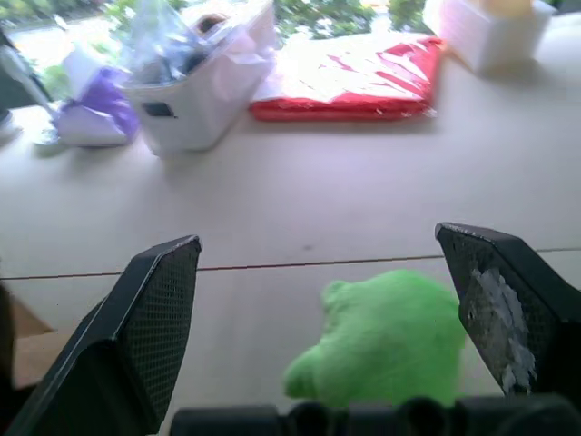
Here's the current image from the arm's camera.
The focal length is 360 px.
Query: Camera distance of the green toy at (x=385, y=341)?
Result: 17 cm
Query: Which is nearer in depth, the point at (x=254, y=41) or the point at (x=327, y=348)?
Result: the point at (x=327, y=348)
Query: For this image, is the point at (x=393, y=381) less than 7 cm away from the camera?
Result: no
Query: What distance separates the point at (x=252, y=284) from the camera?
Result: 27 cm
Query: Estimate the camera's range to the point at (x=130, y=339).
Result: 6 cm
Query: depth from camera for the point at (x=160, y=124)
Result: 39 cm
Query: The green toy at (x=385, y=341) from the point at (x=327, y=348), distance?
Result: 3 cm
